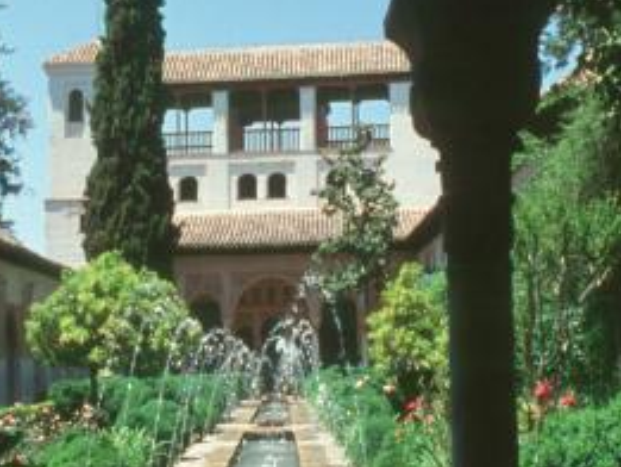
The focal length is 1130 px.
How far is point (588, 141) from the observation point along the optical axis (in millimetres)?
14624

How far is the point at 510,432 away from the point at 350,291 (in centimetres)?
3192

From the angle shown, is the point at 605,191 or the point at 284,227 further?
the point at 284,227

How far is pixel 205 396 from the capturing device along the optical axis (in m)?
22.9

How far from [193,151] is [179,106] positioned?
2.04 m

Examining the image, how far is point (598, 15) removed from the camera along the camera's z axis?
26.2 ft

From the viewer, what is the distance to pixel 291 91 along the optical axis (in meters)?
44.2

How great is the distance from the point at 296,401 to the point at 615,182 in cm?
2132

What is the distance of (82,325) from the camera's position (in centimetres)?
2208

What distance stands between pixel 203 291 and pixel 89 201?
8852 mm

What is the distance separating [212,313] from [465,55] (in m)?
38.0

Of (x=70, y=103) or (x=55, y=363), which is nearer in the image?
(x=55, y=363)

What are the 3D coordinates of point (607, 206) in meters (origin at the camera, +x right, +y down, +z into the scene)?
(3.45, -0.30, 13.73)

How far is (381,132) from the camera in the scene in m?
43.3

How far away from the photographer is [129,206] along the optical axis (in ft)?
106

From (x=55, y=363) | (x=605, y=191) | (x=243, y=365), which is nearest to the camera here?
(x=605, y=191)

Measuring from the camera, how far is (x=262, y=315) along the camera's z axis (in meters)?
41.3

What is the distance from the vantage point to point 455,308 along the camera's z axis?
144 inches

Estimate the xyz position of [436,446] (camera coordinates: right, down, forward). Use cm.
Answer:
(124, 211, 1125)

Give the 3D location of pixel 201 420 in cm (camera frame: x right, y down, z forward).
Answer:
(-213, 364, 2181)

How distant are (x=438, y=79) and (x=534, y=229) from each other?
429 inches

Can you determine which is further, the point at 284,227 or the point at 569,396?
the point at 284,227

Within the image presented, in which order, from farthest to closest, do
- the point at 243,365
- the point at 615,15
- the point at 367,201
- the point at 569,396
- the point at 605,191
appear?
the point at 243,365 → the point at 367,201 → the point at 605,191 → the point at 569,396 → the point at 615,15
